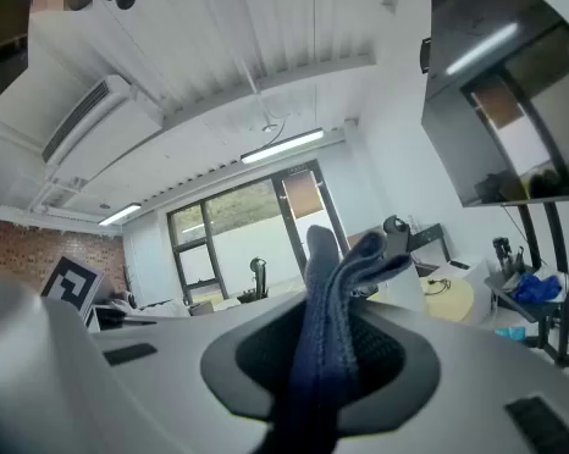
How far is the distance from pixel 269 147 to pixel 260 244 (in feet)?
6.14

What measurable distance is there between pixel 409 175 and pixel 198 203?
12.718ft

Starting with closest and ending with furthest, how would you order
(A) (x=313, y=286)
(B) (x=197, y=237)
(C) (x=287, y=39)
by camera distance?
(A) (x=313, y=286)
(C) (x=287, y=39)
(B) (x=197, y=237)

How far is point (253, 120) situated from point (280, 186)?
142.9 centimetres

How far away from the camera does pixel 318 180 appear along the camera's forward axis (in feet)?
10.97

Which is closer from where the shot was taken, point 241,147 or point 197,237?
point 241,147

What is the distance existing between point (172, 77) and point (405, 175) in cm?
271.8

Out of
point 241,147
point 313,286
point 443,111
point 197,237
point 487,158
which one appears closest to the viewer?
point 313,286

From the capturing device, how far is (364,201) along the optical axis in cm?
289.2

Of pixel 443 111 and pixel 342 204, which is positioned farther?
pixel 342 204

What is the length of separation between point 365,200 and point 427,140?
172.5 cm

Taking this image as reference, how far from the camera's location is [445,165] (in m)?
0.90

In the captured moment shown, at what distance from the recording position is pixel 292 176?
344.0 centimetres

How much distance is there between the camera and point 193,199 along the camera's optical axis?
369.0 cm

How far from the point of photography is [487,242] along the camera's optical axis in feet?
2.92

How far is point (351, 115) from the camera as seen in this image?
2551 mm

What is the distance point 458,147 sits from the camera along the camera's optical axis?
614mm

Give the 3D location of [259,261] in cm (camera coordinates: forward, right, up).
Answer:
(238.9, -32.3, -44.5)

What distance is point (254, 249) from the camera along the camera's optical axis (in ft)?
11.64

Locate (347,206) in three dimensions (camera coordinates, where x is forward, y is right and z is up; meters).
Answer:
(2.986, 1.068, 0.333)

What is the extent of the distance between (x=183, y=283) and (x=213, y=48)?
405.7 centimetres

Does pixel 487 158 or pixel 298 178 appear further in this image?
pixel 298 178

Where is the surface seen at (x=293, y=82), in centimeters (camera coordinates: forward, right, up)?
(153.8, 3.6, 146.9)
